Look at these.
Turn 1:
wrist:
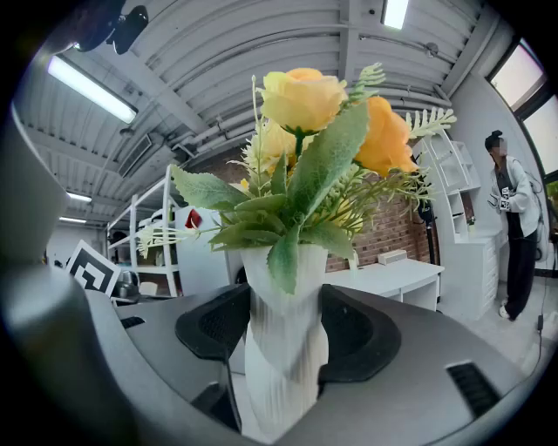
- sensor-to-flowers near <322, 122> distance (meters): 0.060
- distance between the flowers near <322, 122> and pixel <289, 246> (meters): 0.071
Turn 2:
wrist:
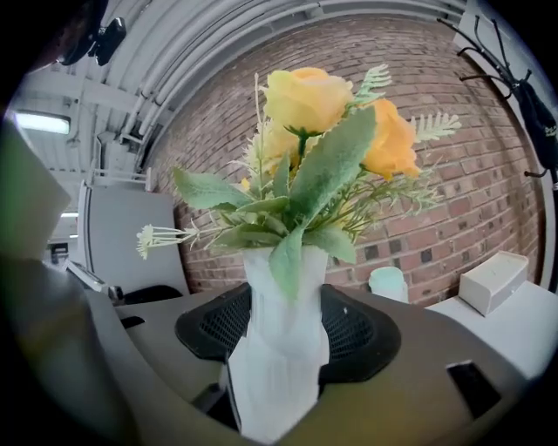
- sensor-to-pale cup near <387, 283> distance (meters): 0.249
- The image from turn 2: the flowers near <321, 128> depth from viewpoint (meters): 0.063
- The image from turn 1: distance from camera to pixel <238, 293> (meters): 0.078
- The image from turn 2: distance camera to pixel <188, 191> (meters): 0.074
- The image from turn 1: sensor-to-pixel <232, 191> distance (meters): 0.088
